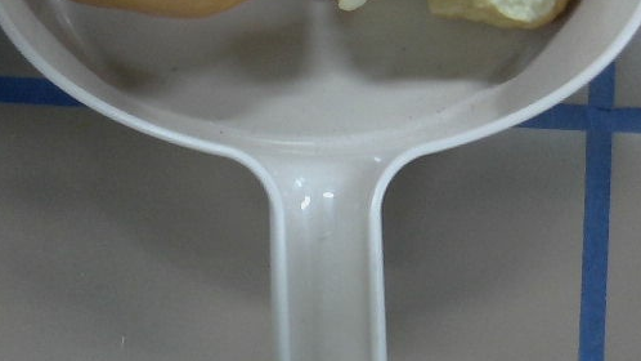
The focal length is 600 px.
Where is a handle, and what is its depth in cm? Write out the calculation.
Position in the image: (326, 203)
Endpoints: (277, 349), (385, 346)
Span in pixels = sqrt((385 - 277)^2 + (349 - 346)^2) = 108 px
Physical span ≈ 2.7 cm
Depth = focal length * physical span / span in pixels = 600 * 2.7 / 108 = 15.0 cm
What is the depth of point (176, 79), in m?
0.20
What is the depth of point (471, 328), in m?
0.23
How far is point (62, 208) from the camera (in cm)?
22.5
